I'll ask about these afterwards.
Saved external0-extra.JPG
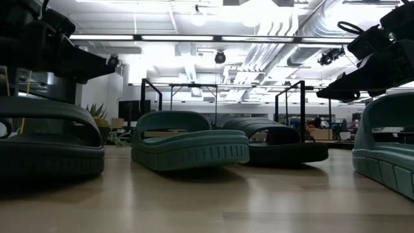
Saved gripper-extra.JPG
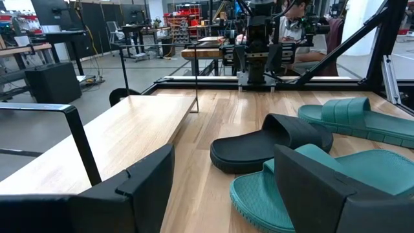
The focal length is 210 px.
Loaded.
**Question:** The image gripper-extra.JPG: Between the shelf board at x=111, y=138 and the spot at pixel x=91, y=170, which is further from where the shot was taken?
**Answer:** the shelf board at x=111, y=138

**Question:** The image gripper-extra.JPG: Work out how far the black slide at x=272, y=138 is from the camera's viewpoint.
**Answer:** 39.4 cm

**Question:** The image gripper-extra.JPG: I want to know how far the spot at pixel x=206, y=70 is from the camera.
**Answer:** 227.4 cm

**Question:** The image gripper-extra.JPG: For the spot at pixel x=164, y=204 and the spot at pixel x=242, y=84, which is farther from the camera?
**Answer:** the spot at pixel x=242, y=84

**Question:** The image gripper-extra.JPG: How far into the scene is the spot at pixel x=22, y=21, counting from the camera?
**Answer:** 334.6 cm

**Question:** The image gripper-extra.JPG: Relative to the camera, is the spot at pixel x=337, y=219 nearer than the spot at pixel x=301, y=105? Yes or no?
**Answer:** yes

